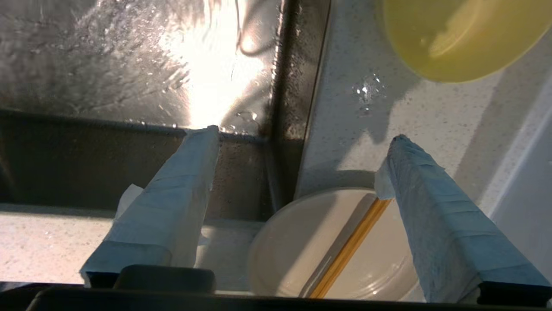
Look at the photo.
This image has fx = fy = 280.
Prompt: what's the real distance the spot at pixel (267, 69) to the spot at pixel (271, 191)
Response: 193 mm

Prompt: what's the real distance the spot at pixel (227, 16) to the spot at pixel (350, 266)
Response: 380 mm

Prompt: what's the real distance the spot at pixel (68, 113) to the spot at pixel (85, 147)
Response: 90 mm

